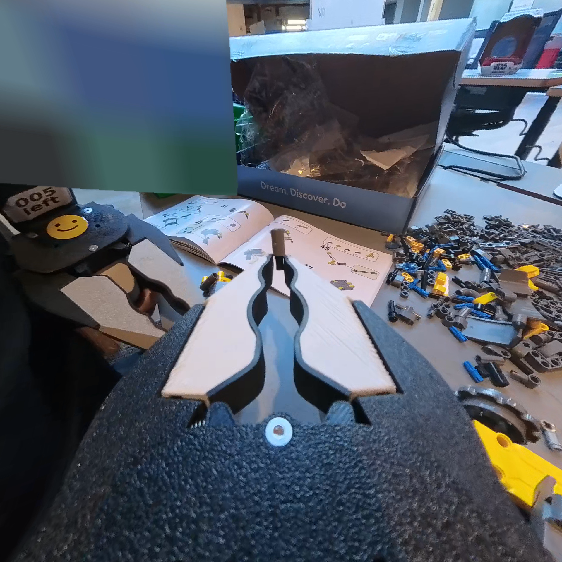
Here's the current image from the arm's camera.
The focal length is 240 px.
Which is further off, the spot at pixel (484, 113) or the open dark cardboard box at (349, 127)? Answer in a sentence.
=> Of the spot at pixel (484, 113) and the open dark cardboard box at (349, 127), the one farther from the camera is the spot at pixel (484, 113).
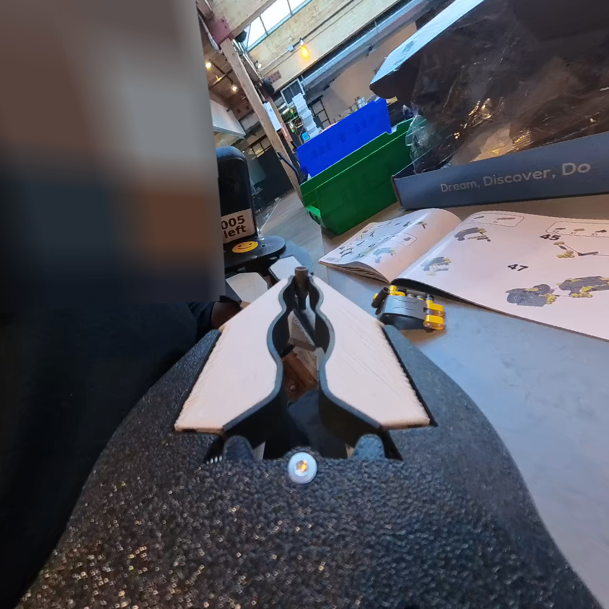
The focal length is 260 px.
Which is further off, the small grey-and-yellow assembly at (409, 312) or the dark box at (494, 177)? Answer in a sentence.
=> Of the small grey-and-yellow assembly at (409, 312) and the dark box at (494, 177), the one farther from the camera is the dark box.
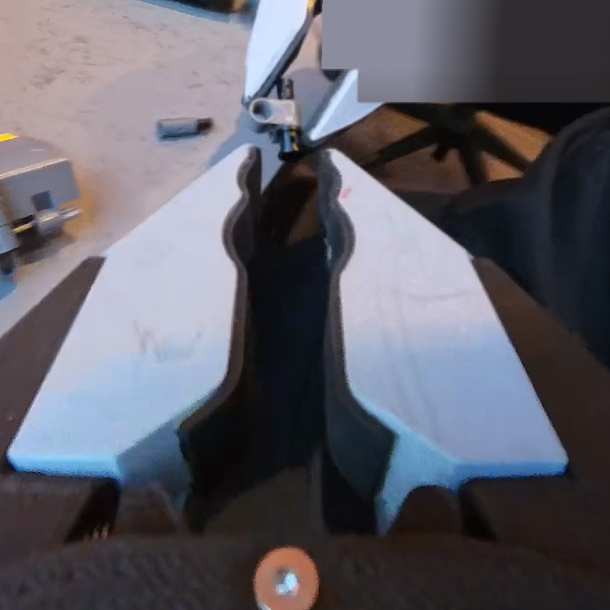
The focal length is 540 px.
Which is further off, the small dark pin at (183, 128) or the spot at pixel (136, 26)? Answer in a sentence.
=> Of the small dark pin at (183, 128) and the spot at pixel (136, 26), the one farther from the camera is the spot at pixel (136, 26).
